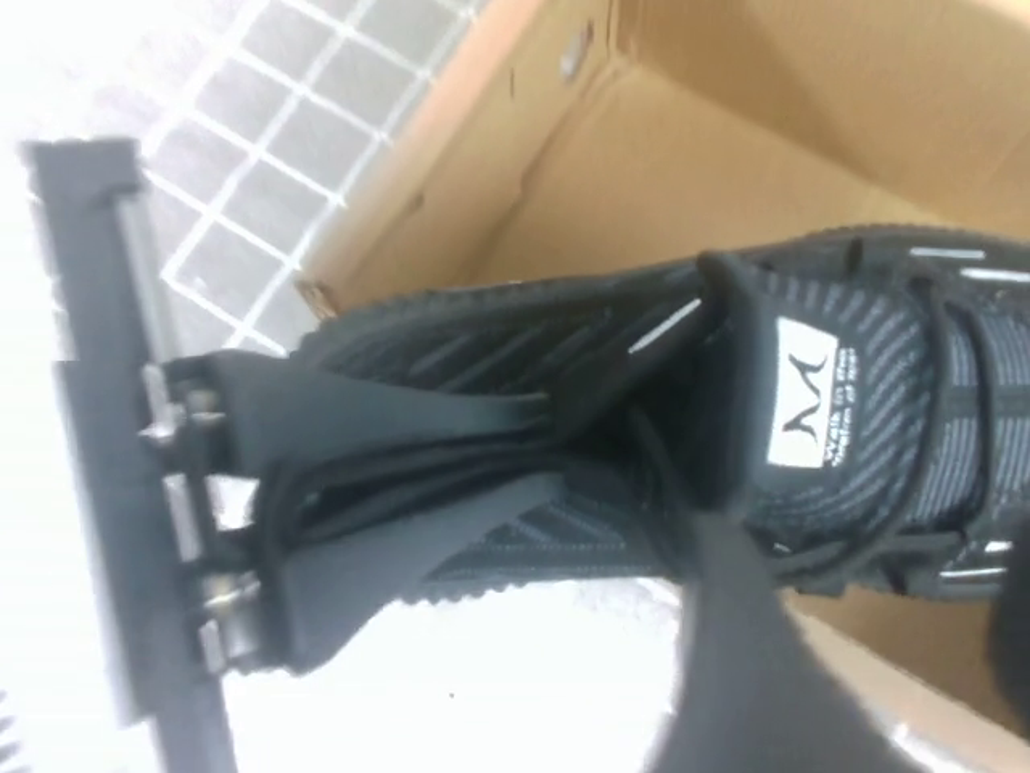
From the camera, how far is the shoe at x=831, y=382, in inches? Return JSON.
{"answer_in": 7.0}
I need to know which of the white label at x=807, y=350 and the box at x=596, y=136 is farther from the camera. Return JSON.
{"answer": "box"}
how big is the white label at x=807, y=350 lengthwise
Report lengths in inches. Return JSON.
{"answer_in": 1.0}
